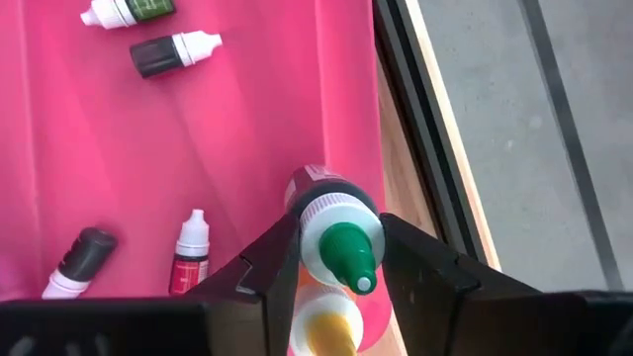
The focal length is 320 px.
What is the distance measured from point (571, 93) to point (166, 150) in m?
1.414

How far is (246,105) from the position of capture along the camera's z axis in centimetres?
20.5

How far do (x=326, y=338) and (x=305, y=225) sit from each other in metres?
0.040

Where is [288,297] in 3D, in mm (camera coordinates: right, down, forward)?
(-7, 30, 81)

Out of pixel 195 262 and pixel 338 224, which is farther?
pixel 195 262

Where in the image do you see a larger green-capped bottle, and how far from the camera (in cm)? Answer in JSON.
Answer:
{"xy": [331, 222], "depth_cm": 9.4}

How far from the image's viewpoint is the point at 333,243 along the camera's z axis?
88 millimetres

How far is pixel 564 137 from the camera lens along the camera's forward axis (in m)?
1.156

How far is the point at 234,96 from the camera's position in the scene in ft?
0.668

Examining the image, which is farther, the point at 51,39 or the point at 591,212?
the point at 591,212

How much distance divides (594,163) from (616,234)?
0.291 m

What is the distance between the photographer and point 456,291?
0.206ft

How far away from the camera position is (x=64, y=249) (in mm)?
183

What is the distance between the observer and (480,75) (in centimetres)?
103.1

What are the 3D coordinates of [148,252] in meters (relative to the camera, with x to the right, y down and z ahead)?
(-0.100, 0.045, 0.193)

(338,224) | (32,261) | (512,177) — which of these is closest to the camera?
(338,224)

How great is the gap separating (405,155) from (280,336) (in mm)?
177

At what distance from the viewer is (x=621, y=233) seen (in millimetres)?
1217
